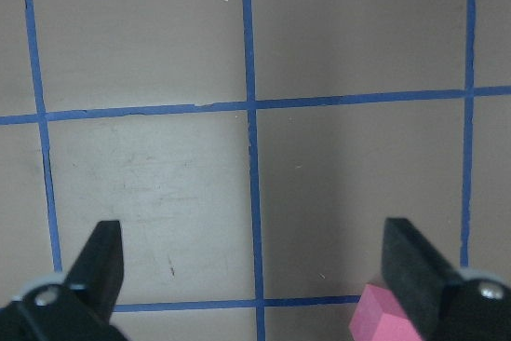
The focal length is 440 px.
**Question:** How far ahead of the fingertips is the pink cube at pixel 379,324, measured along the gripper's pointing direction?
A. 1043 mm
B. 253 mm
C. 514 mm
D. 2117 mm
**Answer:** B

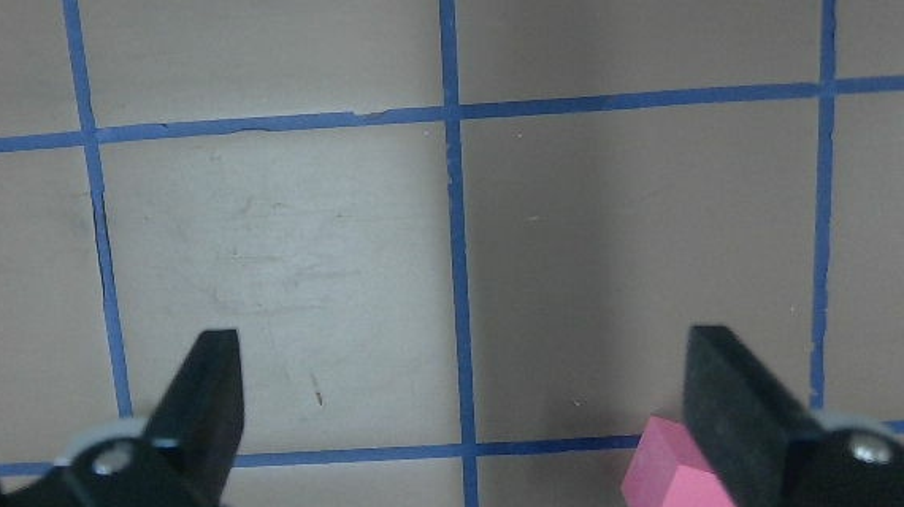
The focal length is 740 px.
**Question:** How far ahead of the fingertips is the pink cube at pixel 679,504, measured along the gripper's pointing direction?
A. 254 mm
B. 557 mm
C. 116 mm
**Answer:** A

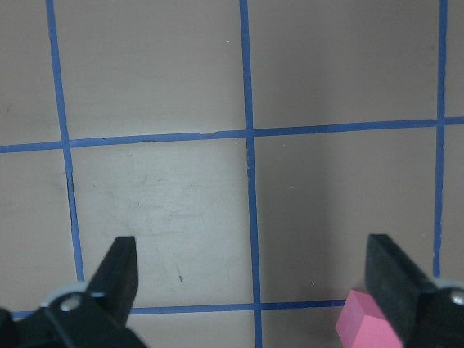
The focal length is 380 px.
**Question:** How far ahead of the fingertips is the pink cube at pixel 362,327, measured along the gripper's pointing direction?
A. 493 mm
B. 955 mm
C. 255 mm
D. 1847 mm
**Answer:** C

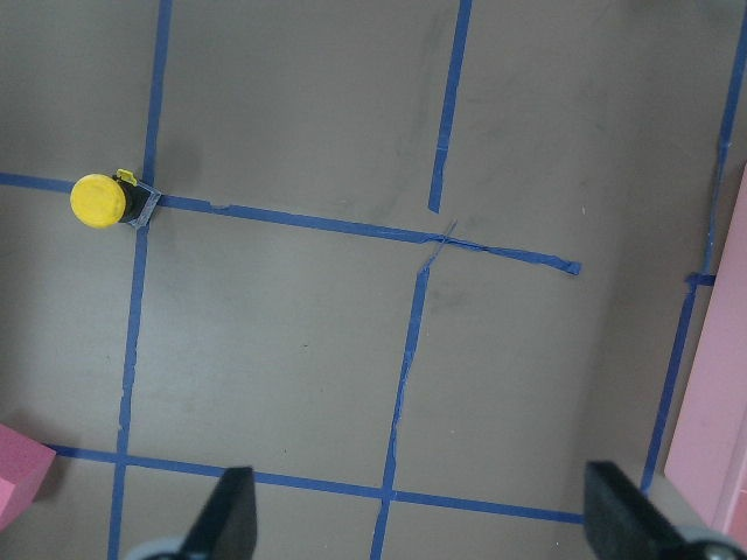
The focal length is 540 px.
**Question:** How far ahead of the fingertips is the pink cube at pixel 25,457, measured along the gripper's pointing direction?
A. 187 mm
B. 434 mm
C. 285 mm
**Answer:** C

